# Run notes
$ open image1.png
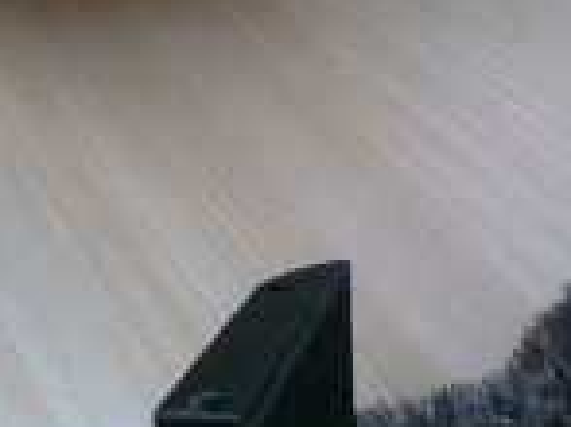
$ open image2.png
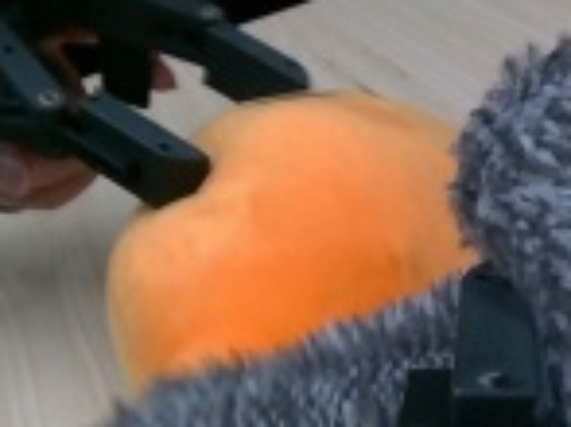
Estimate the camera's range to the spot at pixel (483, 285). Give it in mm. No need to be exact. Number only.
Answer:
91
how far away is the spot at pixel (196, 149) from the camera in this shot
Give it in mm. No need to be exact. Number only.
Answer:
248
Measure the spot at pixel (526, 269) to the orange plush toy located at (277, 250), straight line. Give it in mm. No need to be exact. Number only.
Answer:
132
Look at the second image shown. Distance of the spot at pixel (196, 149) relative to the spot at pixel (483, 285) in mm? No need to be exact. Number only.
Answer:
165
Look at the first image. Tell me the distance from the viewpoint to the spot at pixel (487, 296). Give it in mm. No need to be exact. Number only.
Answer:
155
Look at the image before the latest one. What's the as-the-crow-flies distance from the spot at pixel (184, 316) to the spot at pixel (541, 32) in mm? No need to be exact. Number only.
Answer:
105
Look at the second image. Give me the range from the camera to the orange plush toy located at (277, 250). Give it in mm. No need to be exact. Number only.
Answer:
215
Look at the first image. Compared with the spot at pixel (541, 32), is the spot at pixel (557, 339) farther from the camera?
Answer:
no
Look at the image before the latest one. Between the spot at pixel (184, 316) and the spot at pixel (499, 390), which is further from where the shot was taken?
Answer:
spot at pixel (184, 316)
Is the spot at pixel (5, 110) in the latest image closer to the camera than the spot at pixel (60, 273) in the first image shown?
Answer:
no
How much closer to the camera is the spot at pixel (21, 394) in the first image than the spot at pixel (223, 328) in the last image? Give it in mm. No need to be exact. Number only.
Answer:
46
